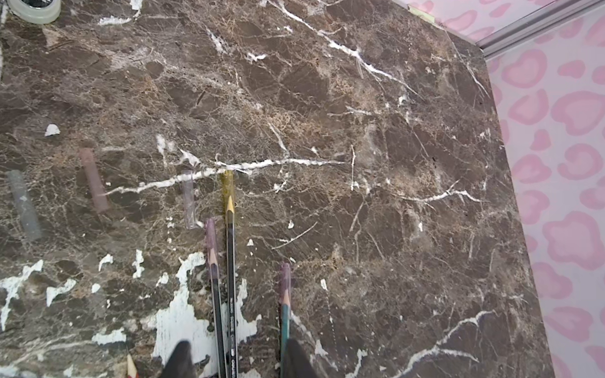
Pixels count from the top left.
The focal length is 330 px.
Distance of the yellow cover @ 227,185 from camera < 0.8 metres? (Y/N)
Y
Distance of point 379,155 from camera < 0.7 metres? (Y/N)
Y
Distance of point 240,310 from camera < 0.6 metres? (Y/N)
Y
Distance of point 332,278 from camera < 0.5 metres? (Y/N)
Y
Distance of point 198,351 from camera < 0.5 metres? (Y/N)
Y
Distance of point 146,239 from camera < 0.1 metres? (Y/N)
N
